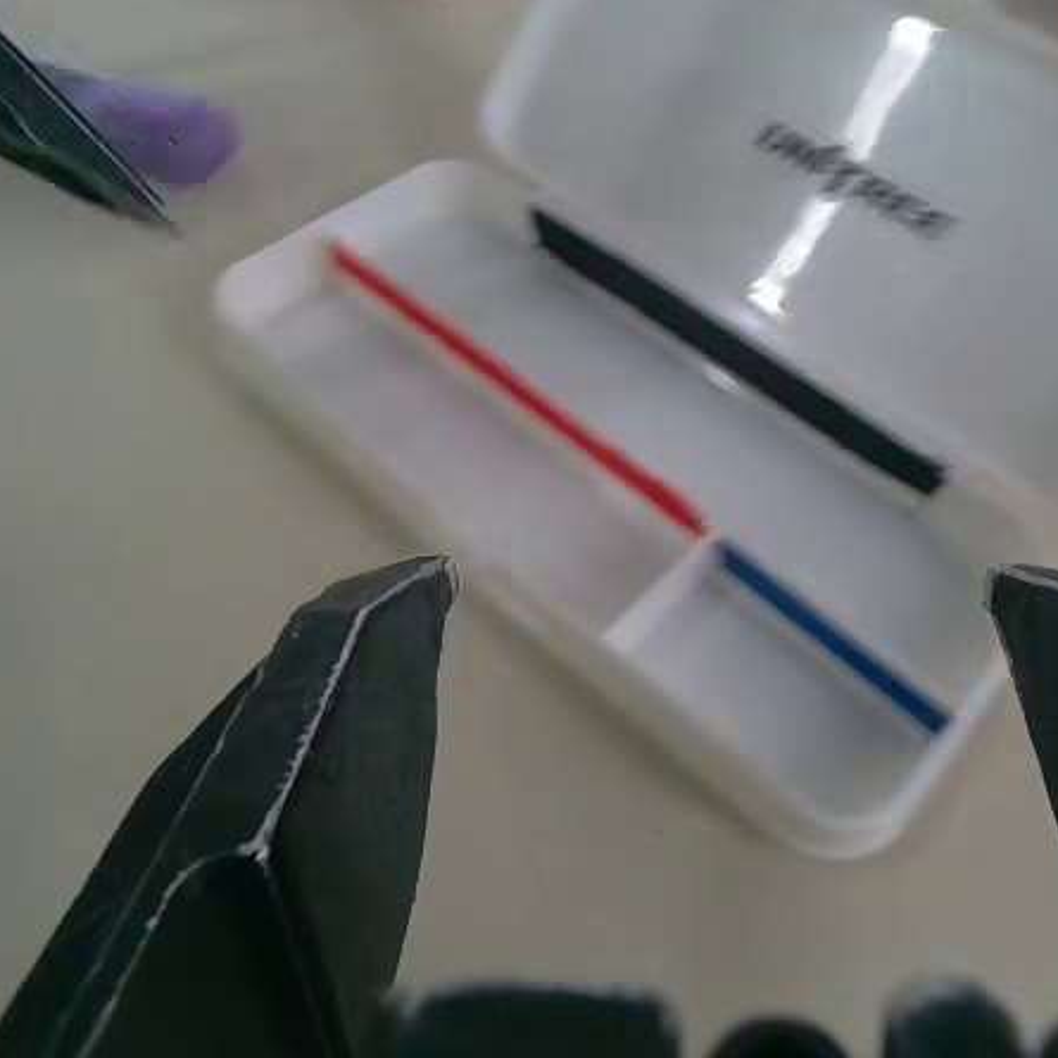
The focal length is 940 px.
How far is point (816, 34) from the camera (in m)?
0.220
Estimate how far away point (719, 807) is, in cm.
17.1
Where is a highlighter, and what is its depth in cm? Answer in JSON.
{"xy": [139, 129], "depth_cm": 25.8}
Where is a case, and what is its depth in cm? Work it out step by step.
Pixel: (783, 393)
Edges: (513, 617), (986, 6)
Apparent span = sqrt((986 - 513)**2 + (617 - 6)**2) = 773 px
Physical span ~ 16.8 cm
Depth = focal length * physical span / apparent span = 940 * 16.8 / 773 = 20.4 cm
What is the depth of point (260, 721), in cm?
6.5
